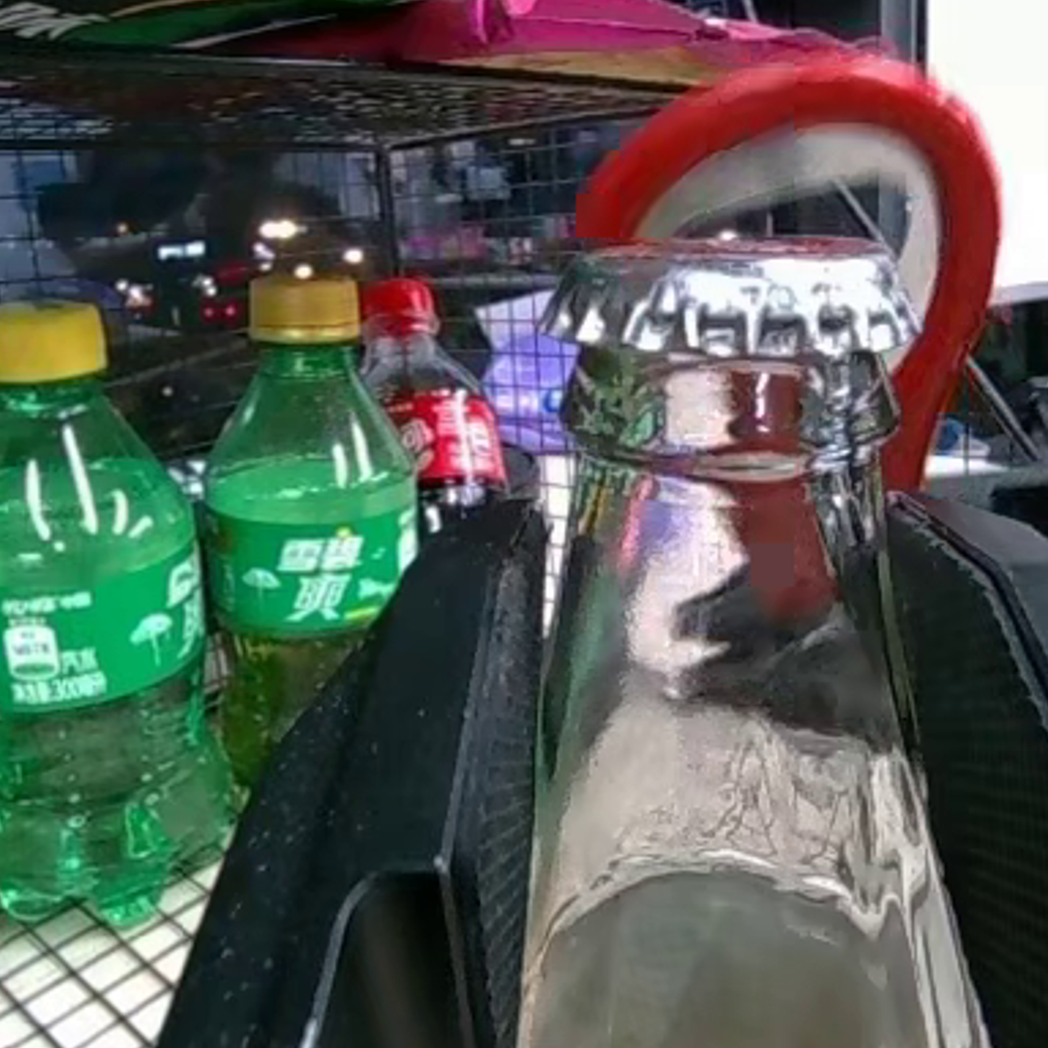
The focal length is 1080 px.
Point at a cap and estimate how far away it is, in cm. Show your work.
Position in the image: (23, 339)
Opposite edges: (36, 301), (36, 383)
Size in the image = 383 − 301 = 82 px
True size ≈ 2.0 cm
Depth = focal length × true size / size in the image = 1080 × 2.0 / 82 = 26.3 cm
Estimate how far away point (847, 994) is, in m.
0.094
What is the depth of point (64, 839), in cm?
27.7
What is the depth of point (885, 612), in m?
0.092
